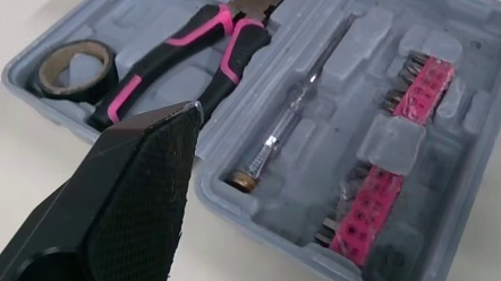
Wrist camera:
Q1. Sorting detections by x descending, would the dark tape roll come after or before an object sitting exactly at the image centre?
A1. after

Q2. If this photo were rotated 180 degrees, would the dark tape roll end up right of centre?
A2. yes

